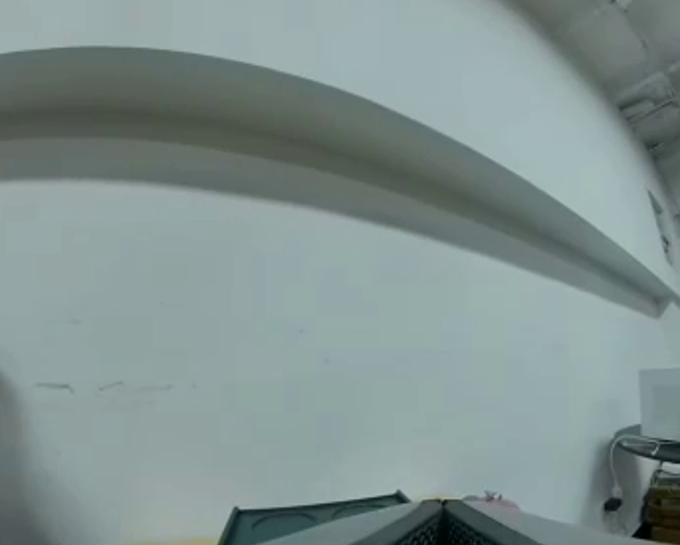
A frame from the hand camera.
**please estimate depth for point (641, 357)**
100.9 cm

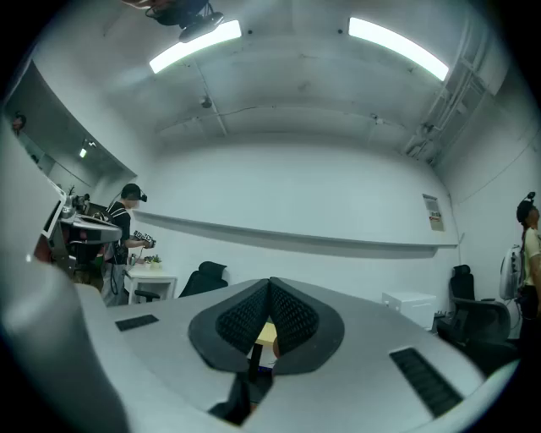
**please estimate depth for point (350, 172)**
149.2 cm

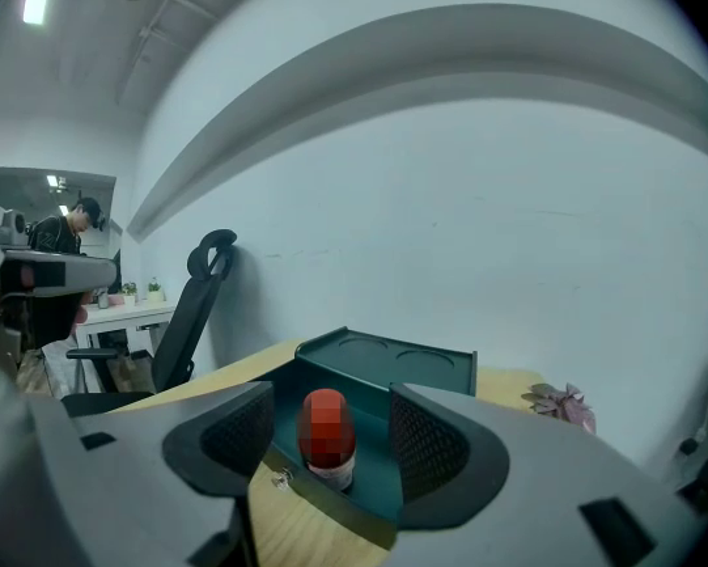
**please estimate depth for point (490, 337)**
36.7 cm

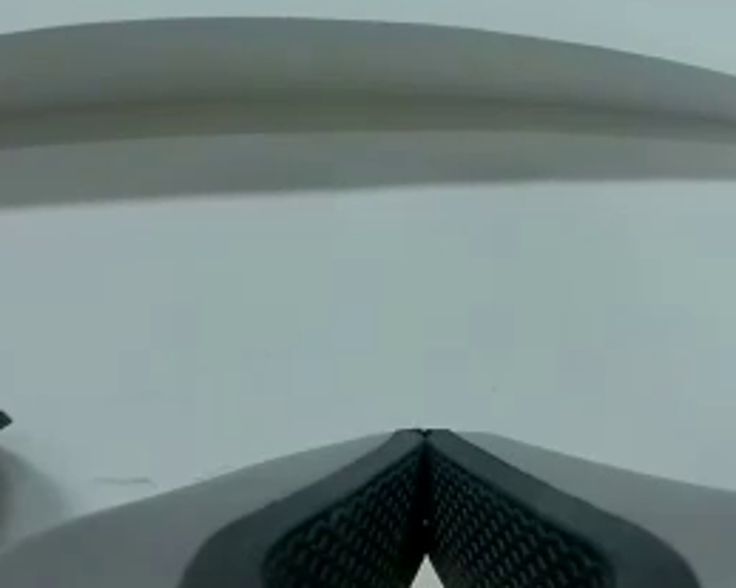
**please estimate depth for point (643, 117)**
73.8 cm

